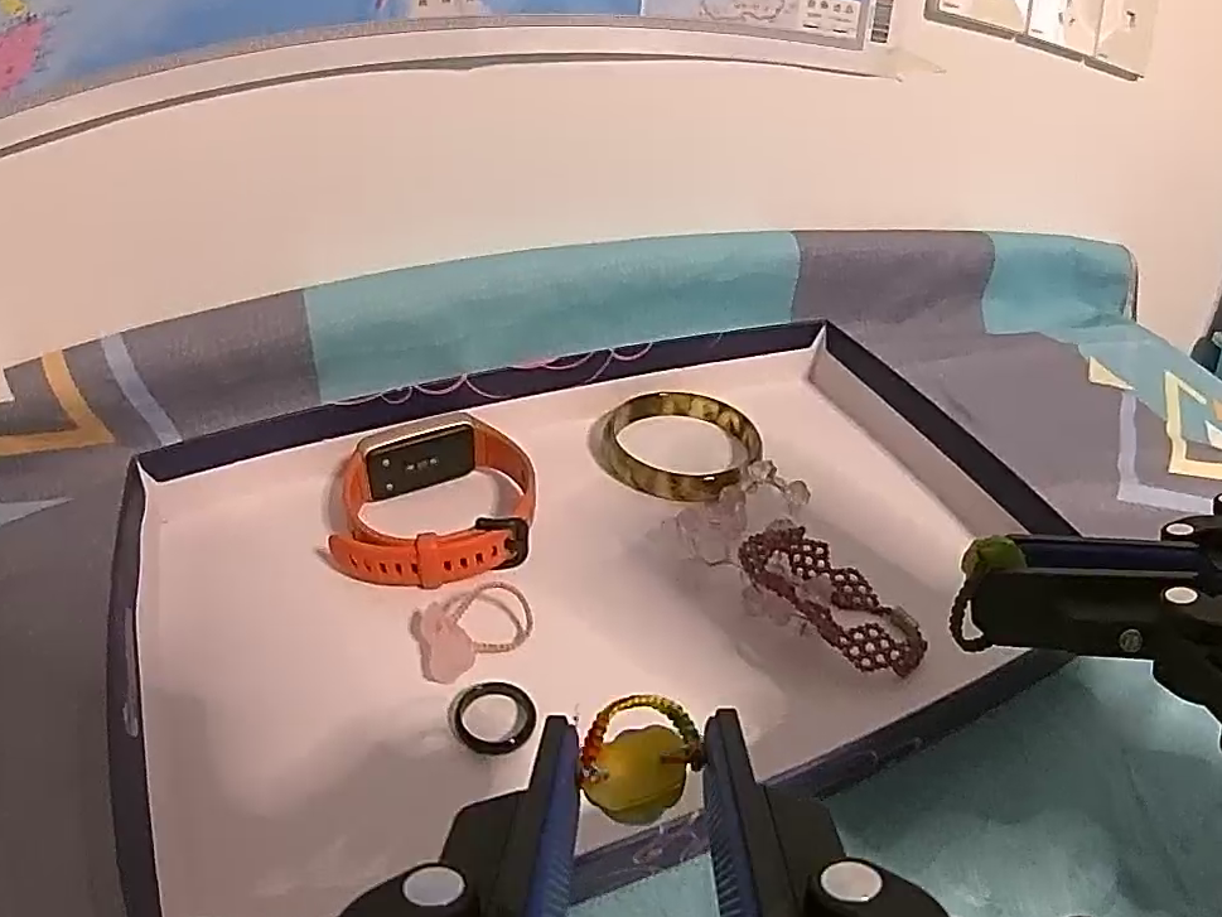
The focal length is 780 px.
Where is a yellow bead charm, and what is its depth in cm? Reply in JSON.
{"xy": [633, 783], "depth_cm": 11.9}
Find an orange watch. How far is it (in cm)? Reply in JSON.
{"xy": [435, 497], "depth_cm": 27.1}
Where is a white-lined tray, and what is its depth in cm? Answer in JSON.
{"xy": [227, 737], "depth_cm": 19.0}
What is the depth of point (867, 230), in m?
0.426
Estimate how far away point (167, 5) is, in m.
0.205
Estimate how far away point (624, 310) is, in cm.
36.8
